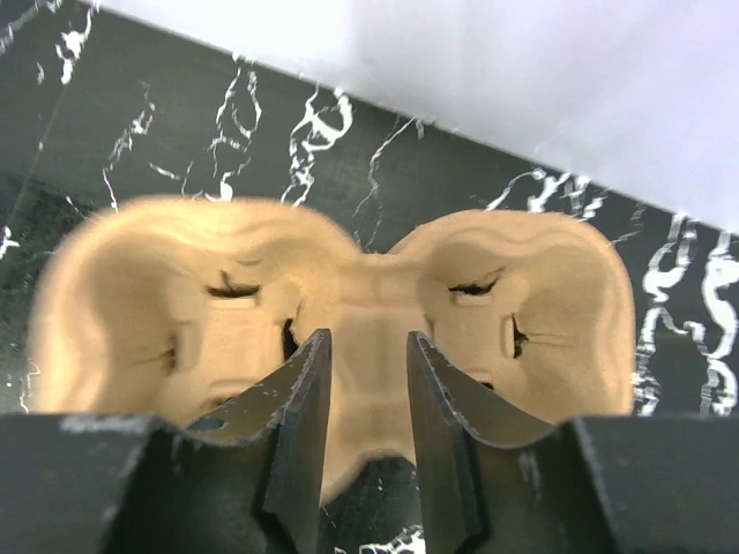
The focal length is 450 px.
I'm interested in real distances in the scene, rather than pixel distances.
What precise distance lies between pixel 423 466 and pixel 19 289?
0.734 ft

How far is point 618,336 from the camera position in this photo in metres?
0.18

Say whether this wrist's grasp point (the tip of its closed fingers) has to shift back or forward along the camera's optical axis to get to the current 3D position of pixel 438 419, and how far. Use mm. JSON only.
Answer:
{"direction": "back", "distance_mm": 69}

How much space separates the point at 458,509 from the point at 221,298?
14.3 centimetres

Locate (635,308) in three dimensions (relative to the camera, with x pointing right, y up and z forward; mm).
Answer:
(154, -16, 265)

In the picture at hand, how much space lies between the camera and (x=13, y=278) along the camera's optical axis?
0.22 m

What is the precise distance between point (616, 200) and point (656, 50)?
11.6 cm

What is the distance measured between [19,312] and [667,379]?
353 millimetres

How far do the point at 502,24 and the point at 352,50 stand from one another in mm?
71

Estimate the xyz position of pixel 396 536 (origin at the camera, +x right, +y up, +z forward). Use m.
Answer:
(0.012, -0.134, 0.237)

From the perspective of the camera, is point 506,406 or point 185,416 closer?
point 506,406

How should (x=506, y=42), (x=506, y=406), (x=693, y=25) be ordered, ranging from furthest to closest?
(x=506, y=42), (x=693, y=25), (x=506, y=406)

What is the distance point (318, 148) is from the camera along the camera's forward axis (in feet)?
0.80

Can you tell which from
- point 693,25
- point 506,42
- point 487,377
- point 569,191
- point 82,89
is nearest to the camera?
point 693,25

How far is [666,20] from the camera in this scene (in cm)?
15.1

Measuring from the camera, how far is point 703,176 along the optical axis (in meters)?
0.23

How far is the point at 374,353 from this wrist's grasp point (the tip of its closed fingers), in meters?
0.02

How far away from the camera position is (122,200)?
228mm

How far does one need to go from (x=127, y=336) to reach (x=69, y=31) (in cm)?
17.5

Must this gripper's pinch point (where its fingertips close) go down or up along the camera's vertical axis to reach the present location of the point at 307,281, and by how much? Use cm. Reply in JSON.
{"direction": "up", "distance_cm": 2.0}

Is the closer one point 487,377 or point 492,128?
point 487,377

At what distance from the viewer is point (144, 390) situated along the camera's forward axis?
172mm

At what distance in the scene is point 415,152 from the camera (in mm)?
251

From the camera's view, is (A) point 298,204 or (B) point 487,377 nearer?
(B) point 487,377

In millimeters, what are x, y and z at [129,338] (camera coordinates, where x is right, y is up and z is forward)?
(-90, -21, 165)

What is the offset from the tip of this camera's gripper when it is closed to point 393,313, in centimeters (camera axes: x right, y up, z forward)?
(0.9, 0.7, 2.2)

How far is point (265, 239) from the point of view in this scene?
164 mm
